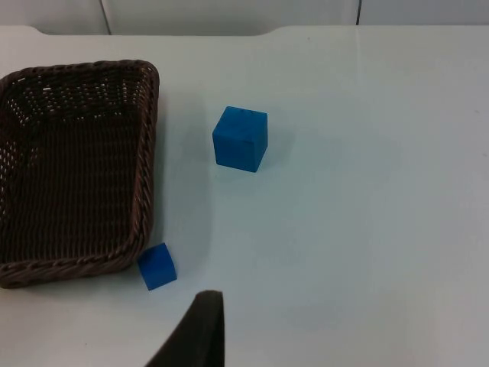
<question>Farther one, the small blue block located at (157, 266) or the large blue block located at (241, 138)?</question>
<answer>That's the large blue block.</answer>
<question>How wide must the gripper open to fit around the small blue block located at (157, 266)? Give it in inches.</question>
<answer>Around 1.2 in, I'd say.</answer>
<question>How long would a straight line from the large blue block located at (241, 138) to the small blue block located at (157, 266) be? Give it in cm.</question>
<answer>Around 16.2 cm, point to point.</answer>
